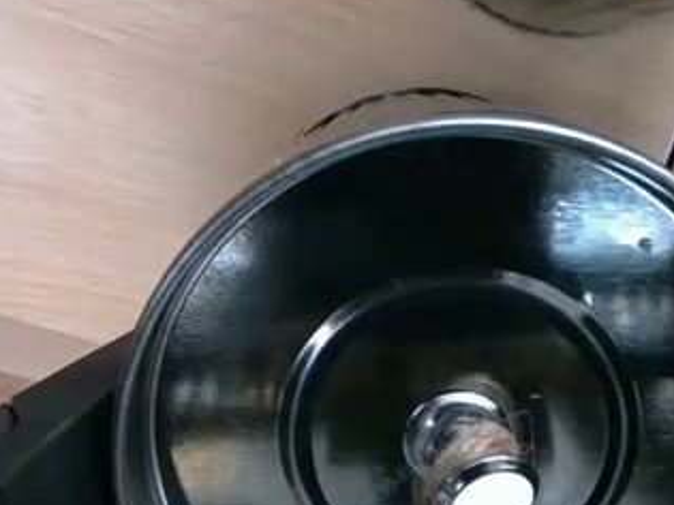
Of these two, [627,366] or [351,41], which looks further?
[351,41]

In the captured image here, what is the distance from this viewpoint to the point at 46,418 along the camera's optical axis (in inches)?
2.84

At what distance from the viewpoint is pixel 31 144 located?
0.560 ft

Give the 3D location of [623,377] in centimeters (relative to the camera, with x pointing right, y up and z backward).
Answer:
(3.4, -1.5, -8.0)

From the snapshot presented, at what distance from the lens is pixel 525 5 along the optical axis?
0.458ft

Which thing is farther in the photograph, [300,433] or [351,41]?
[351,41]

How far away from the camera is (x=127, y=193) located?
17.2 centimetres

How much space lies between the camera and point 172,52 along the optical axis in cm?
16.3

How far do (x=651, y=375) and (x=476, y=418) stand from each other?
0.071 ft

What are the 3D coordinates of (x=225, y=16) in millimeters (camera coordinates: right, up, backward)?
(-26, 55, -161)

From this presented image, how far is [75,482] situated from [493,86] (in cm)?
12.7

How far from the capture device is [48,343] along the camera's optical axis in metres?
0.346

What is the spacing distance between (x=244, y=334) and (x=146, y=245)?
0.336ft

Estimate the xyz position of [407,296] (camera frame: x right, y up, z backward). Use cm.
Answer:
(0.8, -0.5, -7.8)

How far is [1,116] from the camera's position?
0.555 feet

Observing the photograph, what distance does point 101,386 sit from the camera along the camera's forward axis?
8.1cm

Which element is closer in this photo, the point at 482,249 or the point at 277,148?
the point at 482,249

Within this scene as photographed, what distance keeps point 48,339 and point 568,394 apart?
0.313 meters

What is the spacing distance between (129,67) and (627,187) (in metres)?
0.127

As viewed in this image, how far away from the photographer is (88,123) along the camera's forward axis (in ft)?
0.553
